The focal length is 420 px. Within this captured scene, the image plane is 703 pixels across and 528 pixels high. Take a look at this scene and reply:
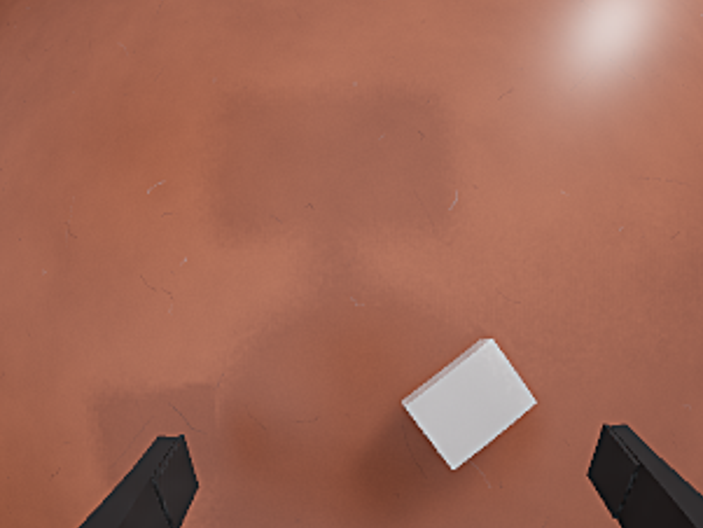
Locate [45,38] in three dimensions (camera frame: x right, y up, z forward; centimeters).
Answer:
(-16.9, 13.4, 17.0)

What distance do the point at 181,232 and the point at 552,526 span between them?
16.6 cm

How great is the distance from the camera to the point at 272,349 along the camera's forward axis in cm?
13.0

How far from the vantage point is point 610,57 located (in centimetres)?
15.4

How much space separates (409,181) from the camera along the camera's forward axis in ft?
0.462

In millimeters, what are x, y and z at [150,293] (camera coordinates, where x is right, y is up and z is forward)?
(-70, -8, 135)

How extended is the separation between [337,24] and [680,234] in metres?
0.164

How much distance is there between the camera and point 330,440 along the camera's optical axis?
123mm

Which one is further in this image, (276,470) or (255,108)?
(255,108)

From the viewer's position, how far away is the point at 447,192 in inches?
5.49

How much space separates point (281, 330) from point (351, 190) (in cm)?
5.2

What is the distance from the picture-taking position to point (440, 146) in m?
0.144

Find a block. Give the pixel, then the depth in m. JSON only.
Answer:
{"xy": [470, 403], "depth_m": 0.111}

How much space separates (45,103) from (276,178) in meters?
0.134

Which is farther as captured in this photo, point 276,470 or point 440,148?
point 440,148

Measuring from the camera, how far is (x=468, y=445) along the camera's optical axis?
0.109 m

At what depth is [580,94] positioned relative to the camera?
5.86 inches
